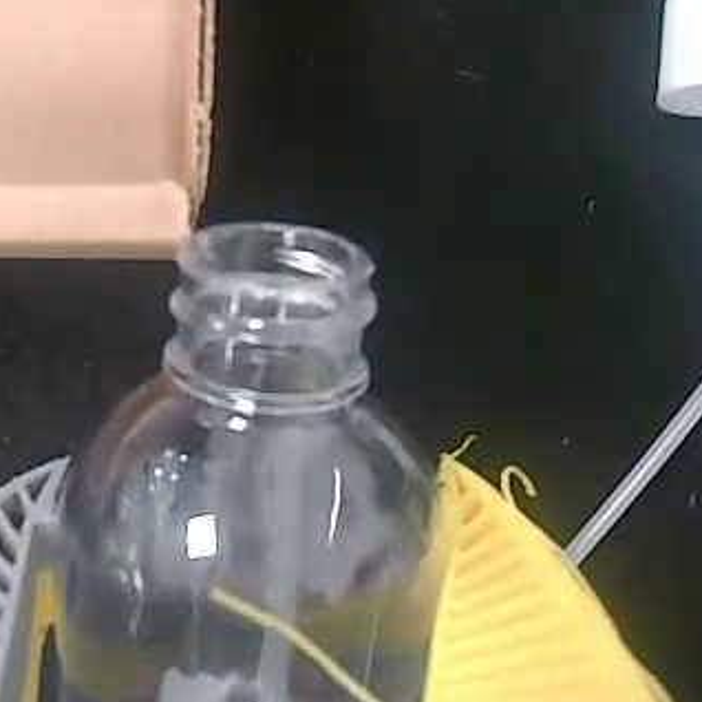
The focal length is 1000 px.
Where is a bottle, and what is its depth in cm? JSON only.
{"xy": [250, 475], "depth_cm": 10.5}
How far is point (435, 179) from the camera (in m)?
0.17
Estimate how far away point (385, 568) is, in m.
0.11
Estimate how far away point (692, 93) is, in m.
0.16
